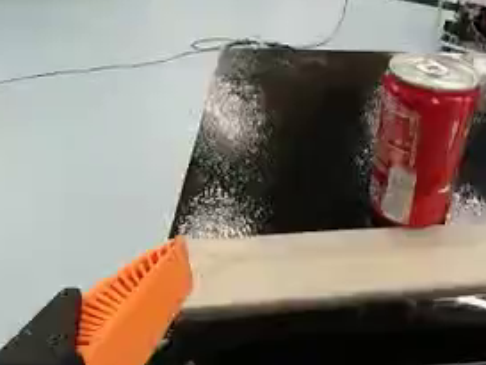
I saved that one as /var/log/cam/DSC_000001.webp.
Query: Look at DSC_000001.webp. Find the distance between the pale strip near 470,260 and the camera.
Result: 0.253 meters.
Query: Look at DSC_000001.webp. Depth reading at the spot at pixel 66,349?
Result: Depth: 0.136 meters.
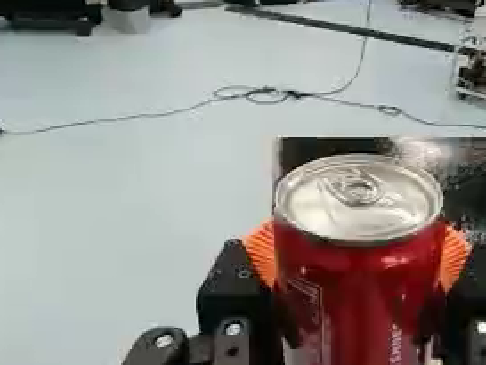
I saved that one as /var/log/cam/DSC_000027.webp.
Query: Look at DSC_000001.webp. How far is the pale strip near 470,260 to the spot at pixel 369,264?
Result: Estimated: 0.067 meters.
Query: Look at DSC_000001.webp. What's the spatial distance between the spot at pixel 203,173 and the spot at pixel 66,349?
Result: Roughly 0.244 meters in a straight line.
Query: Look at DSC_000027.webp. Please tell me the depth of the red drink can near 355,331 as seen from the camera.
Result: Depth: 0.137 meters.
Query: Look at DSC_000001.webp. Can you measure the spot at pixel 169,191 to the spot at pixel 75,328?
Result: ~1.504 meters
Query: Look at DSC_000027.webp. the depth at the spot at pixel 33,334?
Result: Its depth is about 1.370 meters.
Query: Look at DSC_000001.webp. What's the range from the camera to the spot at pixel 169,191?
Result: Approximately 1.637 meters.
